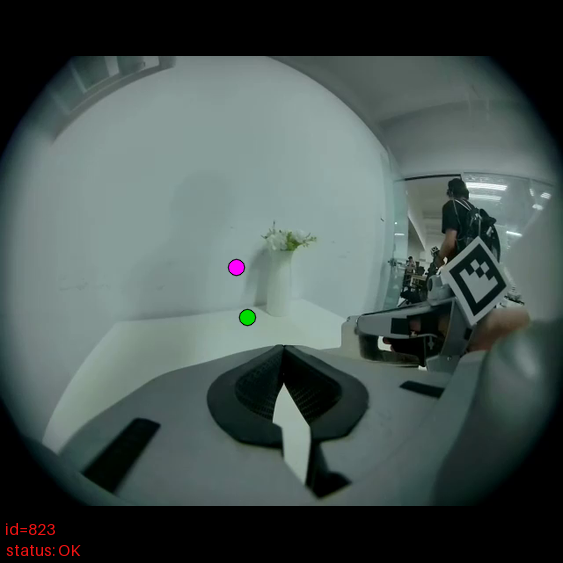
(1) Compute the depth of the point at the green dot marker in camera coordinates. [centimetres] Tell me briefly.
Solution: Close to 45.0 cm.
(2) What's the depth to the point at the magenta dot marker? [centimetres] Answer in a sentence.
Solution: The point at the magenta dot marker sits about 47.9 cm away.
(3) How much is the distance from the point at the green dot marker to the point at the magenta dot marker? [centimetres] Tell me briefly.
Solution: About 18.9 cm apart.
